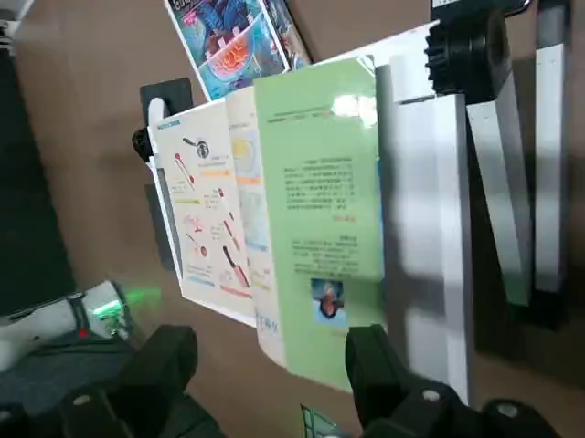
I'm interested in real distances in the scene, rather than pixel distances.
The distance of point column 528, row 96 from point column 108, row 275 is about 1358 millimetres.
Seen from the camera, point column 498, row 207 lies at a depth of 226 millimetres.
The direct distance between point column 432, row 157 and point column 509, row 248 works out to 87 millimetres.
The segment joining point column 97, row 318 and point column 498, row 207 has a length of 1276 millimetres.
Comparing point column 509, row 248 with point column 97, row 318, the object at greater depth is point column 97, row 318.
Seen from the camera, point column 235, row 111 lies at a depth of 293 millimetres.
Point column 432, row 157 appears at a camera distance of 225 millimetres.
